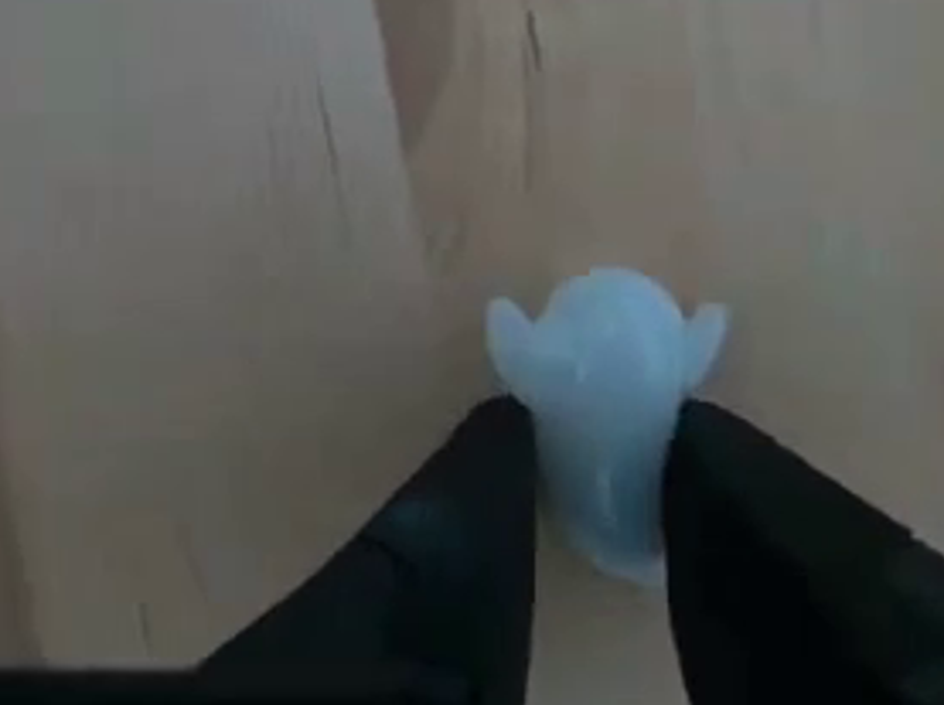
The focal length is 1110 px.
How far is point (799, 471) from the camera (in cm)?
8.4
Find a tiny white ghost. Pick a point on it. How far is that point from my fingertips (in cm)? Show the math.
Where the fingertips would meet: pixel (601, 424), depth ≈ 10.9 cm
Tiny white ghost: pixel (604, 366), depth ≈ 10.3 cm
Forward = object depth - fingertip depth = 10.3 - 10.9 = -0.6 cm
Right of the fingertips ≈ 0.0 cm
Down from the fingertips ≈ -0.7 cm
Total distance = sqrt(forward^2 + right^2 + down^2) = sqrt((-0.6)^2 + 0.0^2 + (-0.7)^2) = 0.9 cm
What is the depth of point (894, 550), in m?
0.070
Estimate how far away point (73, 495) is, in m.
0.107
